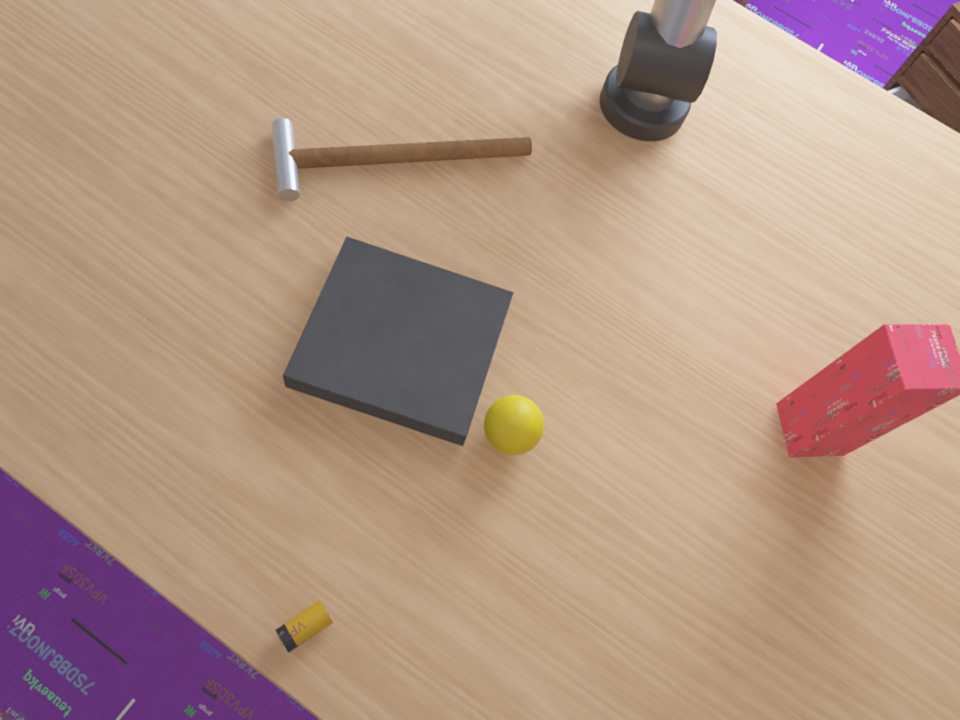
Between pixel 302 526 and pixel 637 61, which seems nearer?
pixel 302 526

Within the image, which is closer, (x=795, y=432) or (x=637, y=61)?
(x=795, y=432)

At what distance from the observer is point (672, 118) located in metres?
1.074

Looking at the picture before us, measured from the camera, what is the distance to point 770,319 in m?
1.002

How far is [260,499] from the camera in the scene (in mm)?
816

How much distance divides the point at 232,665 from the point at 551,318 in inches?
35.46

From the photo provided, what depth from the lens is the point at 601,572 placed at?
83.6 centimetres

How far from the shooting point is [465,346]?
88.6 cm

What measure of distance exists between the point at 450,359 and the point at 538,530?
0.213 metres

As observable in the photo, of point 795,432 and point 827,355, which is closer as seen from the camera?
point 795,432

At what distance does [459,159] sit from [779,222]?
1.480ft

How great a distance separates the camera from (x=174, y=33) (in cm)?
105.6

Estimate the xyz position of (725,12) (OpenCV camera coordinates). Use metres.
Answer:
(0.392, -0.554, 1.231)

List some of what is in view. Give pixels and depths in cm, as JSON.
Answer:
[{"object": "hammer", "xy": [377, 154], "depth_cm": 99.3}, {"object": "battery", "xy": [303, 626], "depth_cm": 74.7}]

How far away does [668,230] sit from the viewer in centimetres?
103.7

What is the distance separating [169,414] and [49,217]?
29.7 centimetres

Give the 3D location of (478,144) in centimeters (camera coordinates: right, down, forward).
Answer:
(-0.2, -28.5, 101.9)

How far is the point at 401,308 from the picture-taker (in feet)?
2.934
